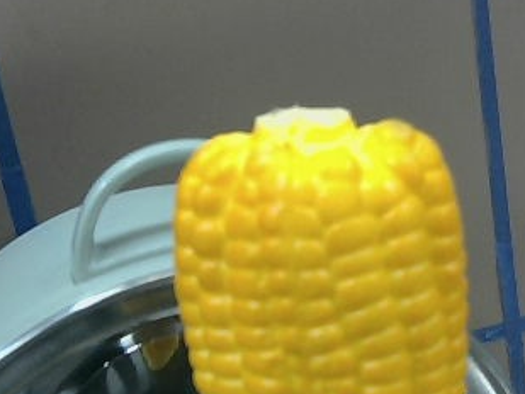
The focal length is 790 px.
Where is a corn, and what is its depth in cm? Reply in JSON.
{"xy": [323, 345], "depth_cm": 11.4}
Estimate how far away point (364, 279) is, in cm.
11.3
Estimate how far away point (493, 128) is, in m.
0.410
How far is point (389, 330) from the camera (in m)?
0.116
